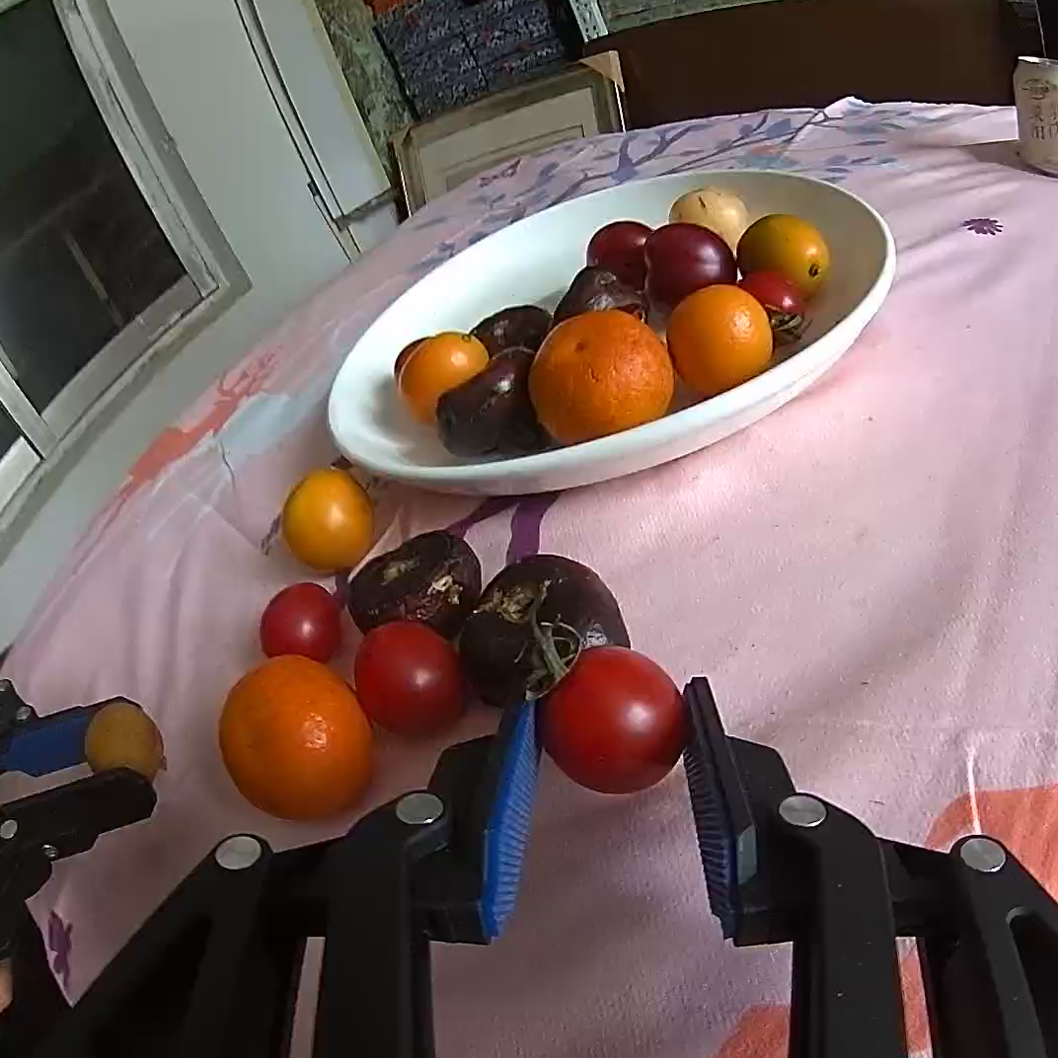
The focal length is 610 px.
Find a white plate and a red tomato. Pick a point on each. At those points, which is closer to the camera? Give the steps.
White plate: pixel (529, 259), depth ~ 33.2 cm
Red tomato: pixel (617, 714), depth ~ 10.8 cm
Comparison: 10.8 < 33.2
Closer: red tomato
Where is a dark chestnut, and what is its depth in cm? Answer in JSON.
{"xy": [430, 579], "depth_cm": 17.0}
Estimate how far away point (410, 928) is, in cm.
5.6
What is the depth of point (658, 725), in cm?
11.0
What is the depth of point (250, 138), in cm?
100.1
